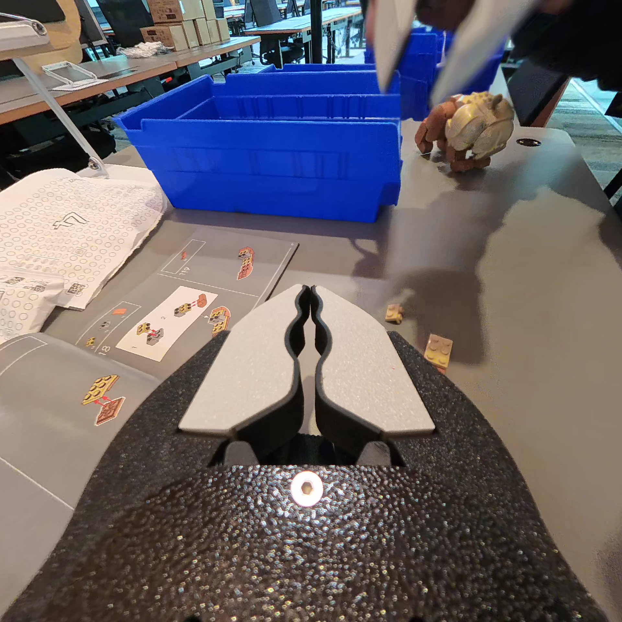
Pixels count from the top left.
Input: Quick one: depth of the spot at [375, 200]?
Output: I'd estimate 27.8 cm.
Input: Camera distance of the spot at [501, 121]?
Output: The depth is 31.4 cm.
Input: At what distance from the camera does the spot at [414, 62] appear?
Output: 61.5 cm, roughly.
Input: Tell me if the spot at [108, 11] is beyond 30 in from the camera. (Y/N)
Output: Y
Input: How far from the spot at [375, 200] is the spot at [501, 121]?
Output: The distance is about 19.9 cm.
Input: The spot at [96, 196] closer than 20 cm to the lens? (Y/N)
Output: N
